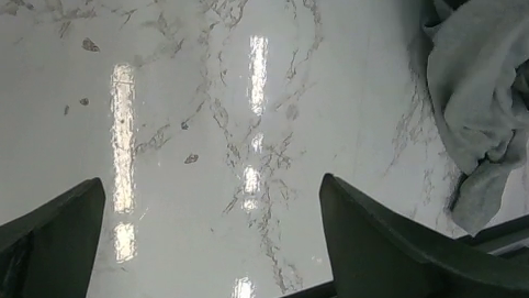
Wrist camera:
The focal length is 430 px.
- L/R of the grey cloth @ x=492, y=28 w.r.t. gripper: Right
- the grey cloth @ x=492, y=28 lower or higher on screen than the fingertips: Higher
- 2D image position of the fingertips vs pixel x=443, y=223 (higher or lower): Higher
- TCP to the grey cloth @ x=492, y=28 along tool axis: 21.2 cm
